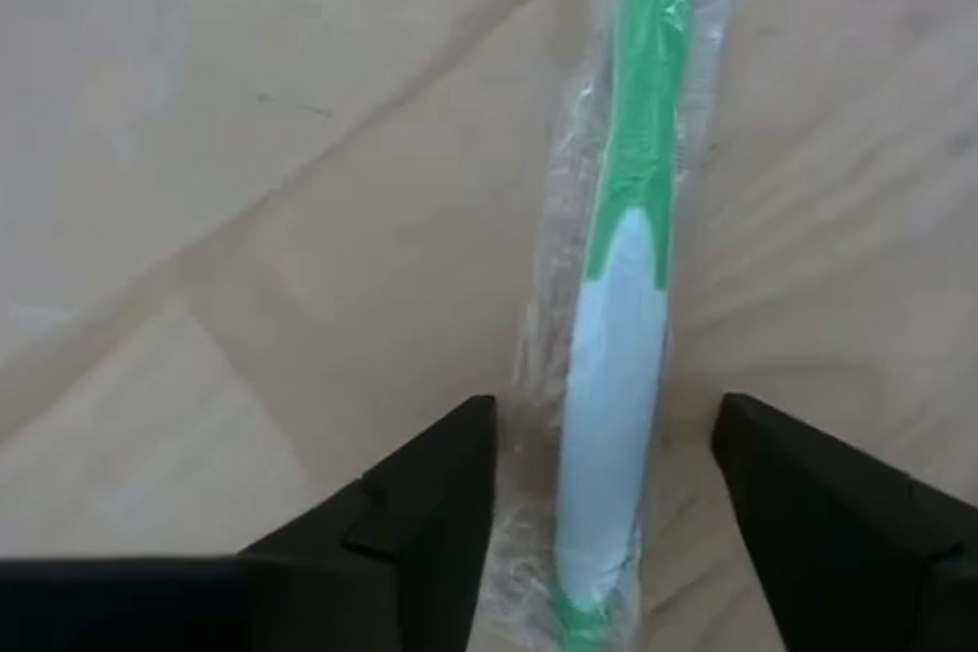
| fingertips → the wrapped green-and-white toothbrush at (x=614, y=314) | 0.023 meters |
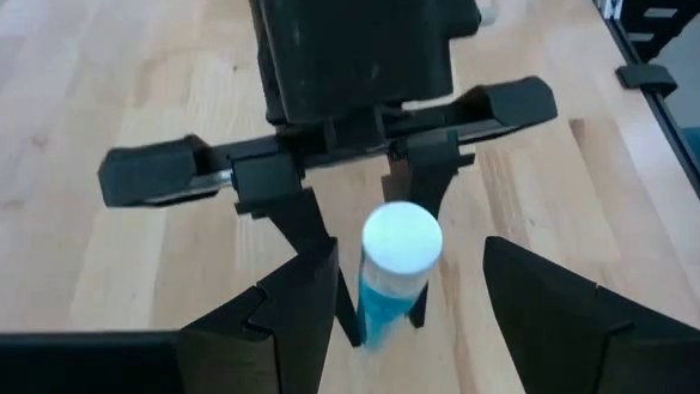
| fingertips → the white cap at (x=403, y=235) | 0.006 meters |
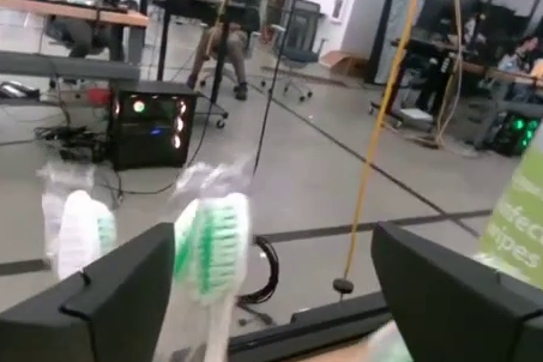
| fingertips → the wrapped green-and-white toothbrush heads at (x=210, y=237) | 0.021 meters |
